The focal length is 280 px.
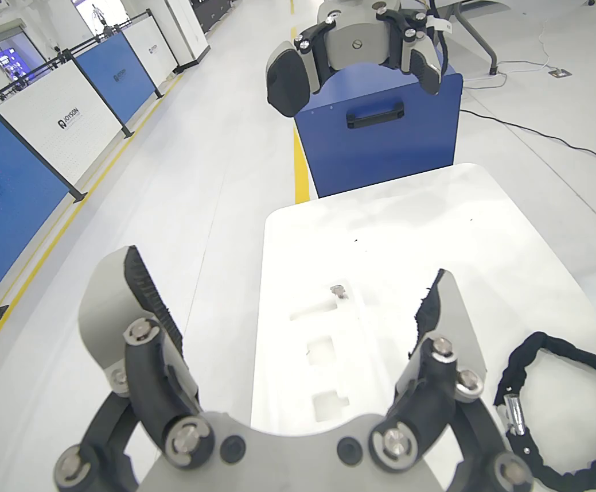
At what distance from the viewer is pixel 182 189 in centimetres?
238.0

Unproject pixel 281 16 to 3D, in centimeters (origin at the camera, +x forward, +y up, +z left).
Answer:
(547.3, 458.8, 33.2)

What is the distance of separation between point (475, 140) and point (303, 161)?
1.153m

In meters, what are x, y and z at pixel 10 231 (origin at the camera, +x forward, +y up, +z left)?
(2.250, 0.140, 2.548)

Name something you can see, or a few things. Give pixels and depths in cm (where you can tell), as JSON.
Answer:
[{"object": "blue cabinet", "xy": [378, 127], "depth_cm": 72.8}, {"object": "key", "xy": [338, 291], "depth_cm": 54.4}, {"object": "chain lock", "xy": [572, 414]}]

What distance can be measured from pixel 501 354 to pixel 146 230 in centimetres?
228.9

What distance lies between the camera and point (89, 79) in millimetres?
3331

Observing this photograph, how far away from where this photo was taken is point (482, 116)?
73.21 inches

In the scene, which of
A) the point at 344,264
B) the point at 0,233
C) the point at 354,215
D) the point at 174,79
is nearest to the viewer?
the point at 344,264

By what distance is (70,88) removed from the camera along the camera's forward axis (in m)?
3.060

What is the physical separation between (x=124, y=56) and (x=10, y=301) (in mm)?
3888

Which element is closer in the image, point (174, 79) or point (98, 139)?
point (98, 139)

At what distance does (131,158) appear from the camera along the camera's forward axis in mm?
3241

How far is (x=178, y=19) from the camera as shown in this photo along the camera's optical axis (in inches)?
199.92

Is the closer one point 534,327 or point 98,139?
point 534,327

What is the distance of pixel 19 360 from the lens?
1.592 m

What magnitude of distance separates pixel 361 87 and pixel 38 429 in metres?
2.077

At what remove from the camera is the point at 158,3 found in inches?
189.58
